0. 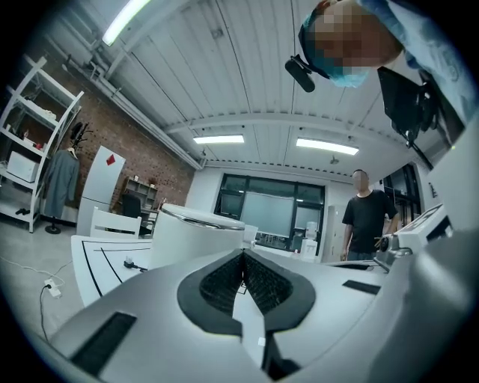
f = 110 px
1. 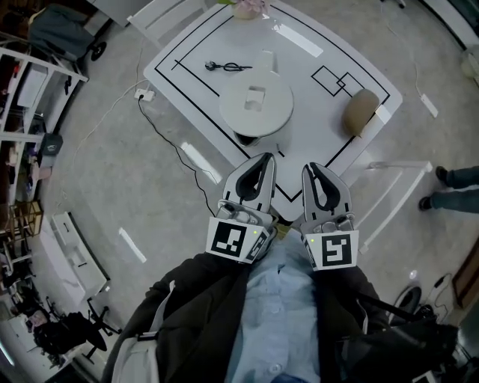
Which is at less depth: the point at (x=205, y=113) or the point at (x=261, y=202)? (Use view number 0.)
The point at (x=205, y=113).
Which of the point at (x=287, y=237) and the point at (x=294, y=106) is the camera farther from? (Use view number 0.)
The point at (x=287, y=237).
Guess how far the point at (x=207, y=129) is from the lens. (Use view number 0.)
~2.43 meters.
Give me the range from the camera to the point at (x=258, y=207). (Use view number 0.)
~3.59 meters.
